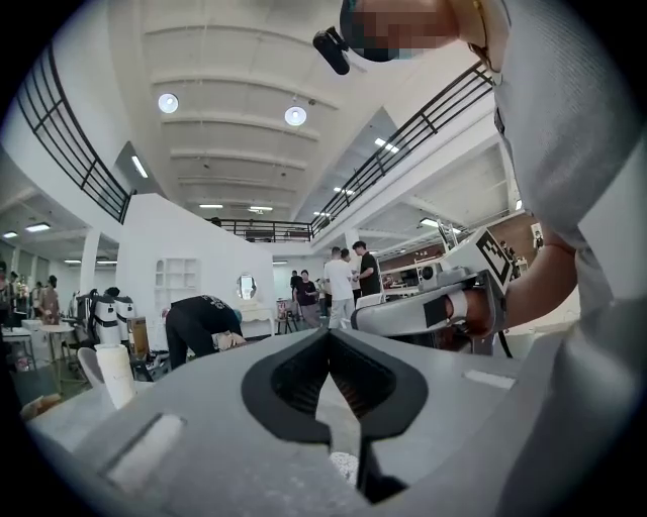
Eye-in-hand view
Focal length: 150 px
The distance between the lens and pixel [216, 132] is 11.7 ft.
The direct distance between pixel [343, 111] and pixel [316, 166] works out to 7.1 ft.
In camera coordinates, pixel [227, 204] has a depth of 22.3 ft.
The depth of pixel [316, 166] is 17.4 ft.
